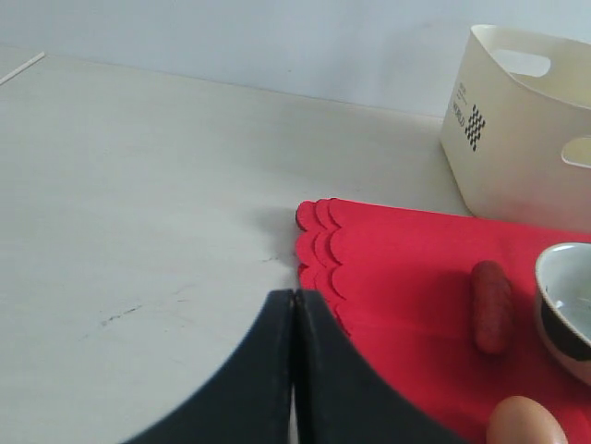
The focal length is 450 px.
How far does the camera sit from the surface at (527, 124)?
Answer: 39.2 centimeters
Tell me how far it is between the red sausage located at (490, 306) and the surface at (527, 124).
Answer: 16.7 centimeters
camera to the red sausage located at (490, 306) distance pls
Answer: 32.5 centimeters
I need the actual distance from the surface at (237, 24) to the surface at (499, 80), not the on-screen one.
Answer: 35.3 centimeters
